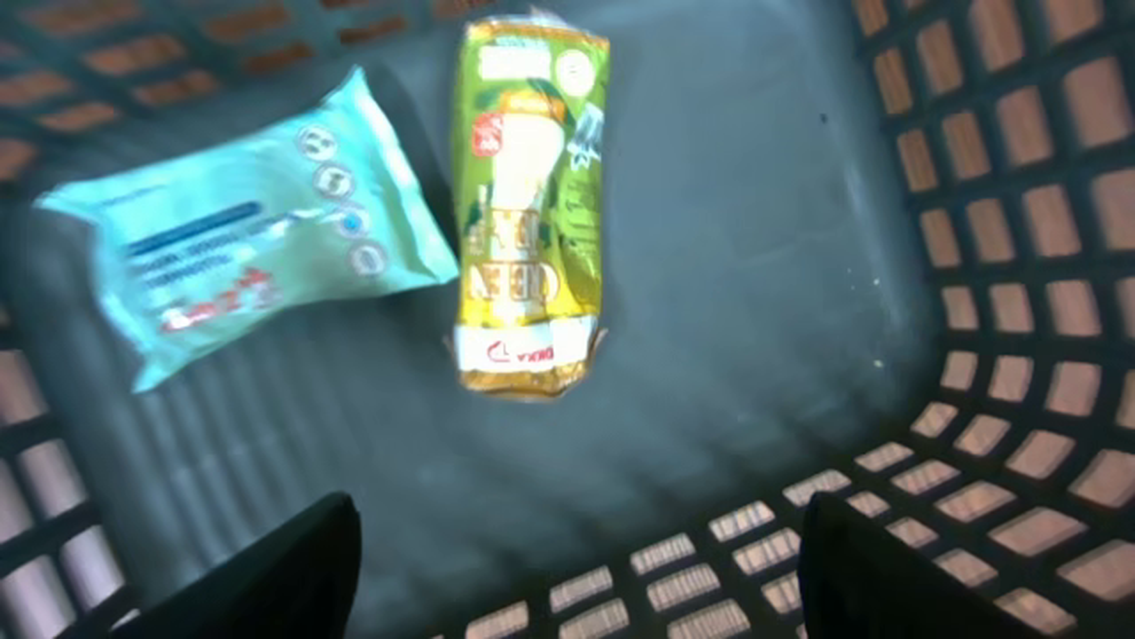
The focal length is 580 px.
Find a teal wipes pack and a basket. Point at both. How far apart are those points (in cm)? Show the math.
Teal wipes pack: at (273, 222), depth: about 20.9 cm
Basket: at (892, 134), depth: about 25.5 cm
Difference in the image plane: about 25.7 cm
Depth difference = 25.5 - 20.9 = 4.6 cm
Straight-line distance = sqrt(difference in the image plane^2 + depth difference^2) = sqrt(25.7^2 + 4.6^2) = 26.1 cm
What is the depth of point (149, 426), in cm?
23.1
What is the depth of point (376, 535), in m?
0.247
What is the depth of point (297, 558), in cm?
7.6
